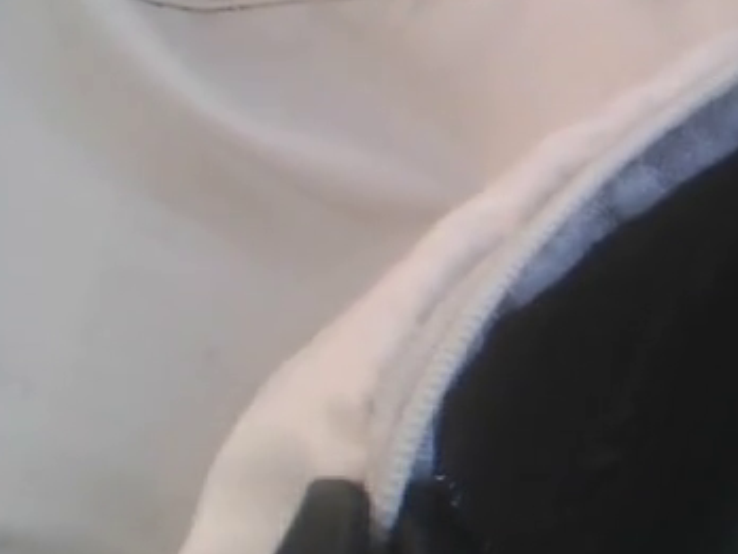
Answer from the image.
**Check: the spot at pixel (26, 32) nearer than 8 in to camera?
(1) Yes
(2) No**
(2) No

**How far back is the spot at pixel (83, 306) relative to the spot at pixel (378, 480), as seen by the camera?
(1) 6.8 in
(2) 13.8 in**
(1) 6.8 in

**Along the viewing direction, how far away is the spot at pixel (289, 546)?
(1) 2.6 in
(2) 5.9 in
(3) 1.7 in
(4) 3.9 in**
(4) 3.9 in

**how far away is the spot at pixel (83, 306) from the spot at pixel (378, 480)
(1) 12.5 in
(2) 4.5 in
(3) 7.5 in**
(3) 7.5 in

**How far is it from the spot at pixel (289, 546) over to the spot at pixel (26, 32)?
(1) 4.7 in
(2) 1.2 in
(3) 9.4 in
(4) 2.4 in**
(3) 9.4 in

